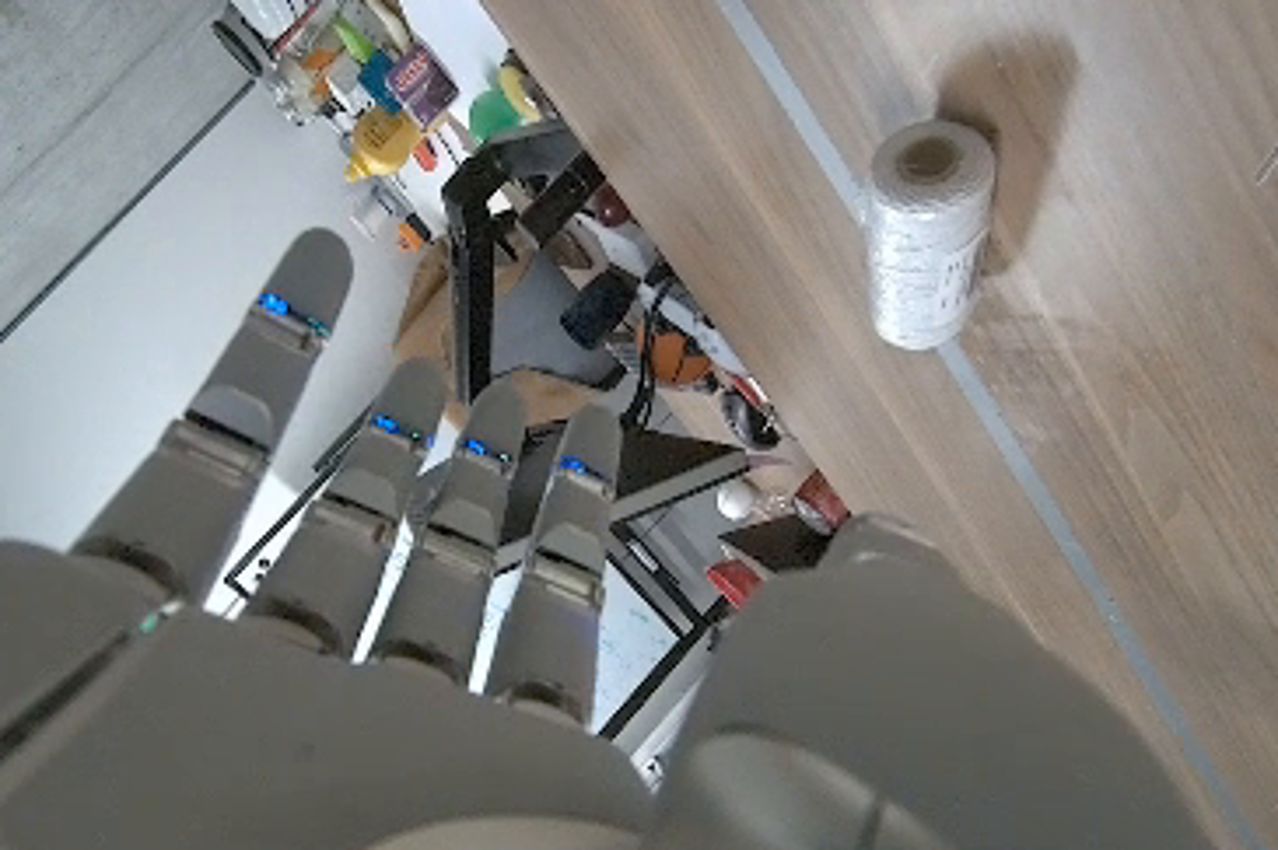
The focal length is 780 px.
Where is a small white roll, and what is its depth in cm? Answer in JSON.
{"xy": [929, 204], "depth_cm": 32.1}
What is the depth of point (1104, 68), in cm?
27.3
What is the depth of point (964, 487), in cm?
57.2
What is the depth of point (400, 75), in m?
1.142
